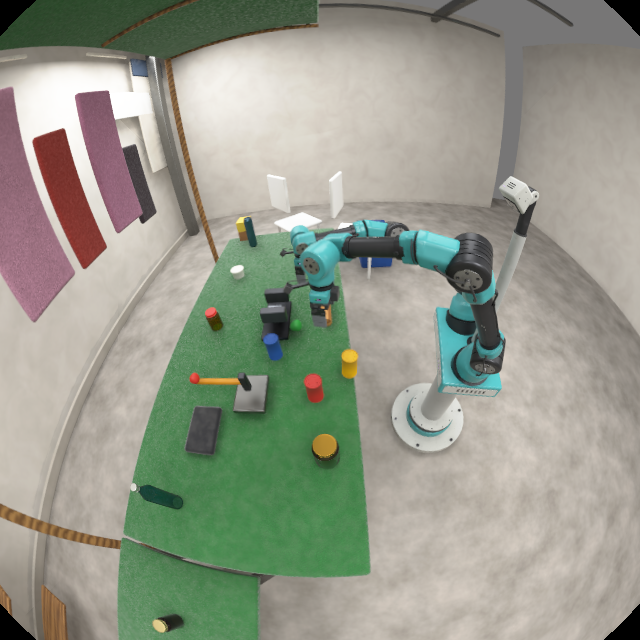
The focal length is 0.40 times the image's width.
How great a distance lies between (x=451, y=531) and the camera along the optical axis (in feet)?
3.419

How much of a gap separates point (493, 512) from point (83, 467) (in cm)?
323.9

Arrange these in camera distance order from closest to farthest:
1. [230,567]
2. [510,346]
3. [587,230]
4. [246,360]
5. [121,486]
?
[230,567]
[246,360]
[121,486]
[510,346]
[587,230]

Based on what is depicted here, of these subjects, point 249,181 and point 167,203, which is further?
point 249,181

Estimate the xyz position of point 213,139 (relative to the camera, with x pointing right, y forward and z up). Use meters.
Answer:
(-2.005, 3.732, 3.398)

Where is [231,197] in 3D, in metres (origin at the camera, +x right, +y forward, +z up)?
(-1.798, 4.622, 2.489)

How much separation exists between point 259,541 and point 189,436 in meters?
0.503

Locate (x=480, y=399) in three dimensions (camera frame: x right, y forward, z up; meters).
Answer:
(1.248, 1.671, -0.618)

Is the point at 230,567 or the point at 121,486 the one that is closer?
the point at 230,567

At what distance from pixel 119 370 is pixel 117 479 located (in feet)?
3.970

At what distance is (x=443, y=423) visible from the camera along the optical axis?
1459mm

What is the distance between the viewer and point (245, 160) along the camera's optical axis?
161.68 inches

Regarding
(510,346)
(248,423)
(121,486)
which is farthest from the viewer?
(510,346)

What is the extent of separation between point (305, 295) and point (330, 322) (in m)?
0.302

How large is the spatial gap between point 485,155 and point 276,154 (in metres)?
4.287

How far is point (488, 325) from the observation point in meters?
0.623

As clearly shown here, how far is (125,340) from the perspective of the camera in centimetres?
244.9

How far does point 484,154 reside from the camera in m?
3.812

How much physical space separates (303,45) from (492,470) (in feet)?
19.646

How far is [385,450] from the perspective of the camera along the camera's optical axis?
1513 millimetres

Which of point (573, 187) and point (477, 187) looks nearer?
point (573, 187)

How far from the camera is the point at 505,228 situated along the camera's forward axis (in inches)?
151.62

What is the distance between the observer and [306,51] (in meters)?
2.654
